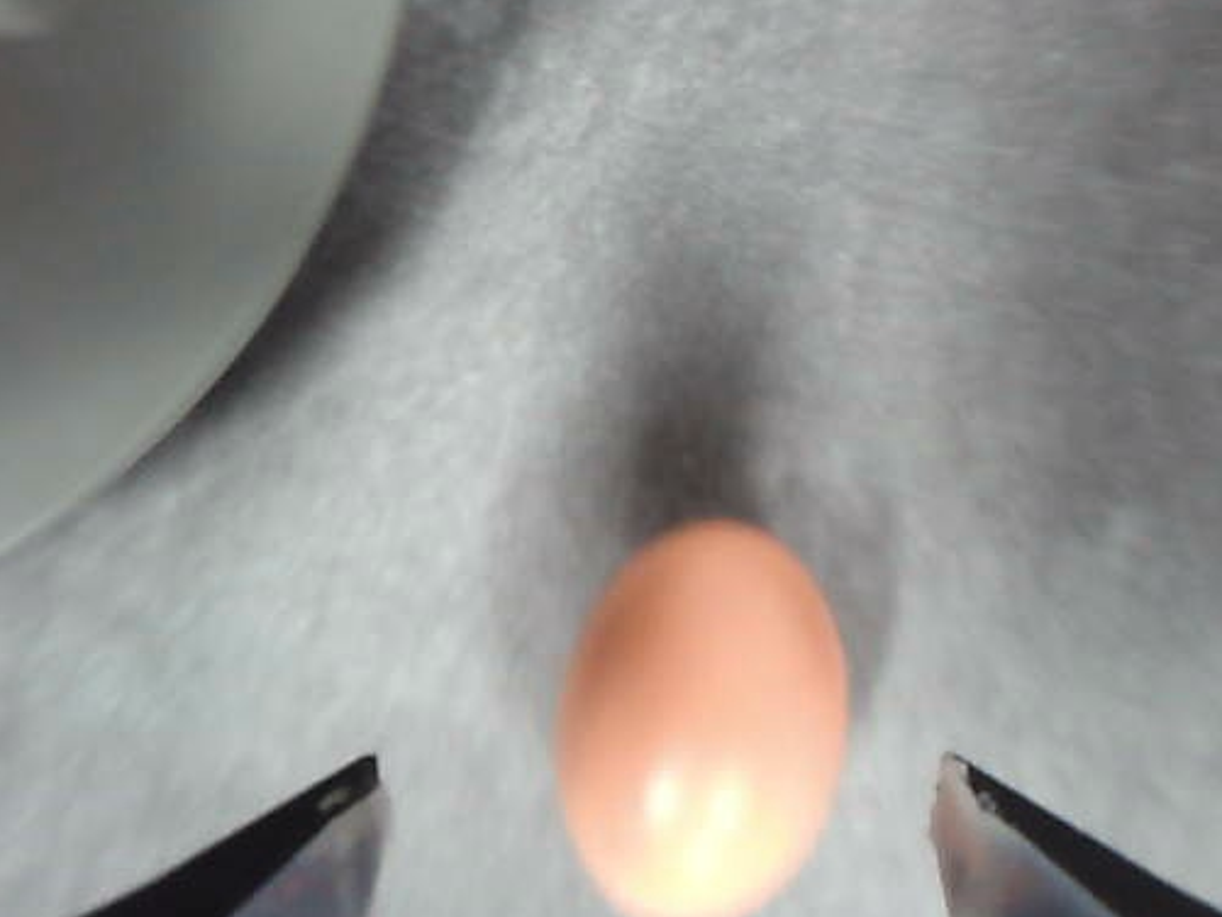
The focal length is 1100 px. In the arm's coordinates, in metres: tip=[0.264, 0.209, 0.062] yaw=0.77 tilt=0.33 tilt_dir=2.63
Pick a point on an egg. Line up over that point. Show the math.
Egg: pixel (708, 723)
Spot straight below the gripper: (672, 756)
Offset right in the picture: about 0.005 m
Offset up in the picture: about 0.005 m
Picture right, in the arm's axes = (cos(yaw), sin(yaw)) = (cos(0.77), sin(0.77)) = (0.718, 0.696)
Picture up, in the arm's axes = (-sin(yaw), cos(yaw)) = (-0.696, 0.718)
Move = offset right * picture right + offset up * picture up = 0.005 * (0.718, 0.696) + 0.005 * (-0.696, 0.718) = (0.000, 0.007) m
New position = tip + move = (0.264, 0.209) + (0.000, 0.007) = (0.264, 0.216) m
Distance to move = sqrt(0.000^2 + 0.007^2) = 0.007 m
Lined up to begin with (within 0.02 m)? 0.007 < 0.02, so yes
